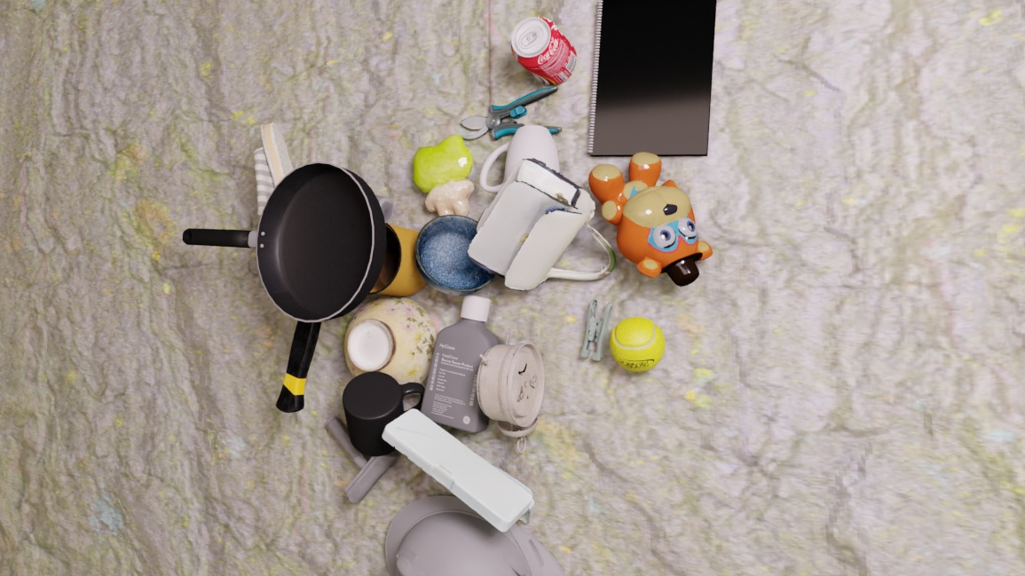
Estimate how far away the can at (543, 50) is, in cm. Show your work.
Edge pixels: (518, 22), (567, 78)
Physical span ≈ 9.5 cm
Apparent span = √((567 - 518)² + (78 - 22)²) = 74 px
Focal length ≈ 810 px
Distance = focal length × physical span / apparent span = 810 × 9.5 / 74 = 104.0 cm
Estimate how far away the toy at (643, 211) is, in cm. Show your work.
Edge pixels: (631, 156), (692, 282)
Physical span ≈ 16.7 cm
Apparent span = √((692 - 631)² + (282 - 156)²) = 140 px
Distance = focal length × physical span / apparent span = 810 × 16.7 / 140 = 96.6 cm
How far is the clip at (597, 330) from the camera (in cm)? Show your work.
Edge pixels: (596, 300), (585, 359)
Physical span ≈ 7.7 cm
Apparent span = √((596 - 585)² + (359 - 300)²) = 60 px
Distance = focal length × physical span / apparent span = 810 × 7.7 / 60 = 104.0 cm
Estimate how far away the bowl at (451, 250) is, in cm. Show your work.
Edge pixels: (454, 215), (454, 295)
Physical span ≈ 10.7 cm
Apparent span = 295 - 215 = 80 px
Distance = focal length × physical span / apparent span = 810 × 10.7 / 80 = 108.3 cm
